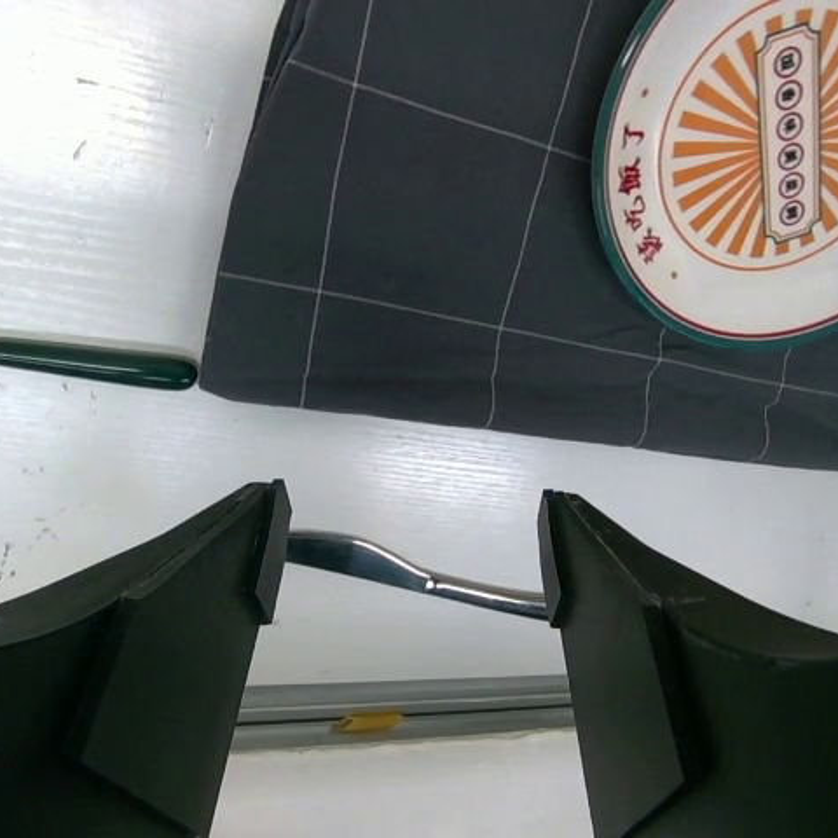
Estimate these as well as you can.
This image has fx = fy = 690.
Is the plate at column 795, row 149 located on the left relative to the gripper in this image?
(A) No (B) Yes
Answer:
(A)
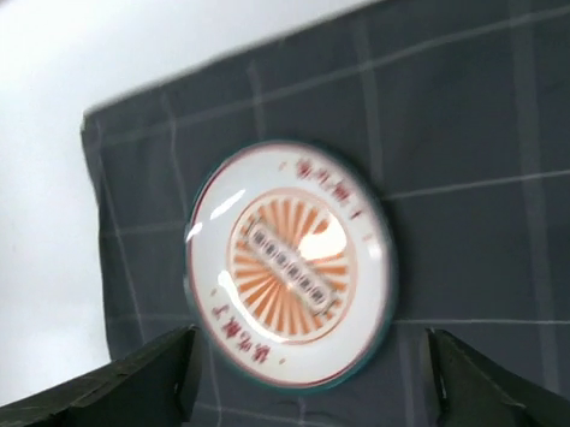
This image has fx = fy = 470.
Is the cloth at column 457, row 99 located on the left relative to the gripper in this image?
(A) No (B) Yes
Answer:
(A)
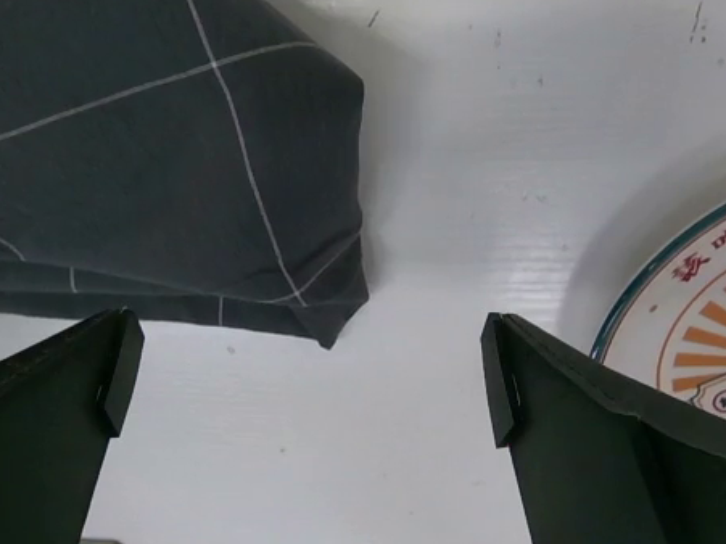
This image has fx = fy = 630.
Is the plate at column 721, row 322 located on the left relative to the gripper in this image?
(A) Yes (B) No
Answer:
(B)
